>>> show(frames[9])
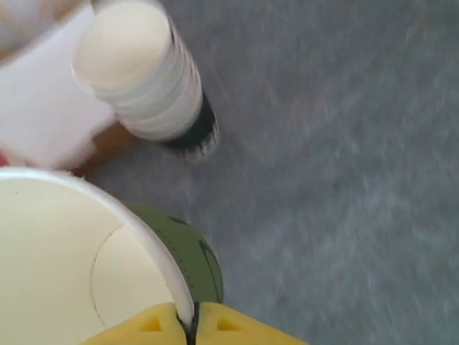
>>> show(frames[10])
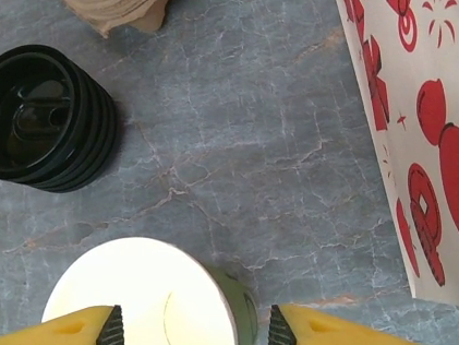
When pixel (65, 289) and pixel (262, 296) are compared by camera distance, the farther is pixel (262, 296).
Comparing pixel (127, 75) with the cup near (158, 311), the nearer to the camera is the cup near (158, 311).
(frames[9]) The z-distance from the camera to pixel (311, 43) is 50.7 cm.
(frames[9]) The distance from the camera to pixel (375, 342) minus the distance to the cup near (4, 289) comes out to 26.4 cm.
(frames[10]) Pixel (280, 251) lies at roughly 27.0 cm from the camera.
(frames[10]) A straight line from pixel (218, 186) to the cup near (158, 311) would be 9.0 cm long.
